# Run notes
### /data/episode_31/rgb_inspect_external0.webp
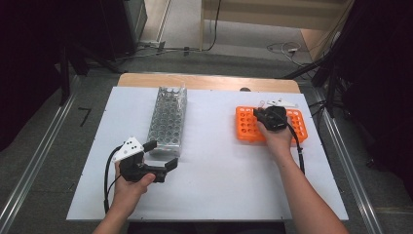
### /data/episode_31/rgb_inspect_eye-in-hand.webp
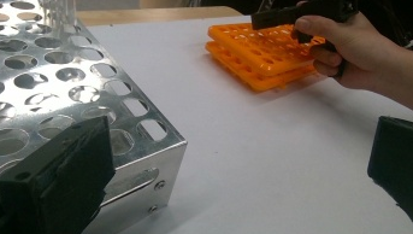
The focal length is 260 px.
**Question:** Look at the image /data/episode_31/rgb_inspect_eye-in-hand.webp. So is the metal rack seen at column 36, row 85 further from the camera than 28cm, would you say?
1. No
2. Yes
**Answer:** 1

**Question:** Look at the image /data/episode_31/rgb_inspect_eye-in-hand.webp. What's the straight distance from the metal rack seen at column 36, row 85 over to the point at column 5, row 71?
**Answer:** 2.3cm

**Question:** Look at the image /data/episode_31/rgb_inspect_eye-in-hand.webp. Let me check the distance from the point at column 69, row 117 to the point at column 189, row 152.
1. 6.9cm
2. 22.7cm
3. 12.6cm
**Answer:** 3

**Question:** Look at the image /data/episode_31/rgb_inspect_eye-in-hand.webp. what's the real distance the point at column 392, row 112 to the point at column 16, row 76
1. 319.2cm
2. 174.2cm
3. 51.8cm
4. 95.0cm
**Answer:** 3

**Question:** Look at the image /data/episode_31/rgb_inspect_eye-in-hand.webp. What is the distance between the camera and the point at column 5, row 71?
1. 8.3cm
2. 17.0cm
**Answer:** 2

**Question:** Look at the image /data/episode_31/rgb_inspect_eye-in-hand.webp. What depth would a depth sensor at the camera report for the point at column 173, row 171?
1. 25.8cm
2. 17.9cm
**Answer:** 2

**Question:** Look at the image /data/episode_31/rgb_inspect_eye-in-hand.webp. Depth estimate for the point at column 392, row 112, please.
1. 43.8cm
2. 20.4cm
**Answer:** 1

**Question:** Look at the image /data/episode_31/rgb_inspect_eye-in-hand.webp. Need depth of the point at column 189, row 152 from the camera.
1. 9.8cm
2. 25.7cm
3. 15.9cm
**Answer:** 2

